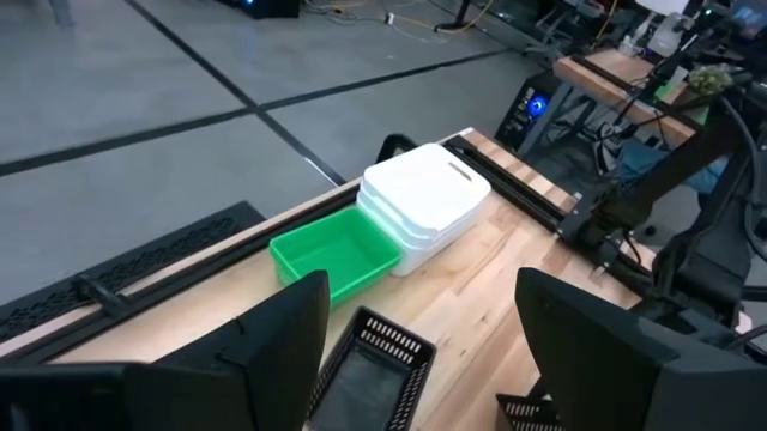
How much farther forward along the tool axis is the black basket seen at x=374, y=334 than the fingertips?
[A] 32.9 centimeters
[B] 21.8 centimeters
A
In which direction and by how much should the end effector translate sideways to align with the black basket seen at x=374, y=334?
[A] right by 2.8 centimeters
[B] left by 2.8 centimeters
B
From the gripper's perspective, how far above or below its aim is the black basket seen at x=374, y=334?
[A] down by 26.0 centimeters
[B] up by 26.0 centimeters
A
